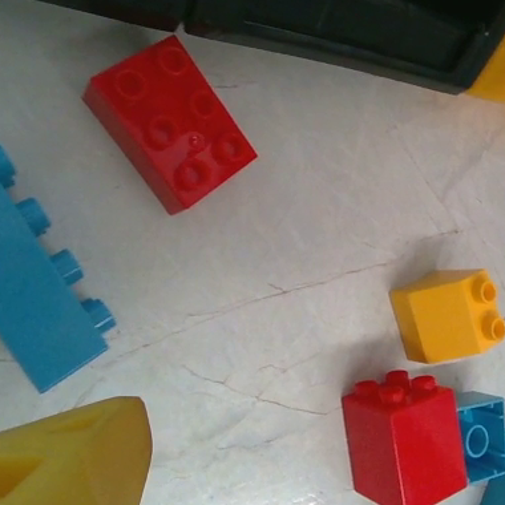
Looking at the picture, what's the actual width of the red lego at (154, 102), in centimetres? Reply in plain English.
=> The physical width of the red lego at (154, 102) comes out to 3.4 cm.
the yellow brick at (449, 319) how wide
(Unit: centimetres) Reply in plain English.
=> Edge to edge, the yellow brick at (449, 319) spans 4.1 cm.
